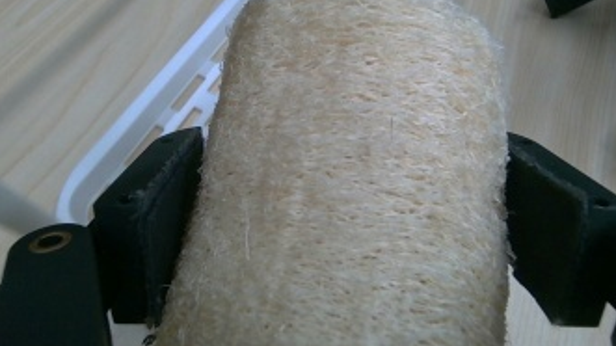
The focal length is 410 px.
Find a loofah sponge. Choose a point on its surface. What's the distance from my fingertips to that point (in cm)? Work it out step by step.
Where the fingertips would meet: at (337, 155), depth: about 11.4 cm
Loofah sponge: at (356, 185), depth: about 6.2 cm
Forward = object depth - fingertip depth = 6.2 - 11.4 = -5.2 cm
Right of the fingertips: about -0.1 cm
Down from the fingertips: about 0.1 cm
Straight-line distance = sqrt(forward^2 + right^2 + down^2) = sqrt((-5.2)^2 + (-0.1)^2 + 0.1^2) = 5.2 cm
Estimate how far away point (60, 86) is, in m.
0.189
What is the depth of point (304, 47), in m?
0.072
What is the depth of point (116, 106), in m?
0.186
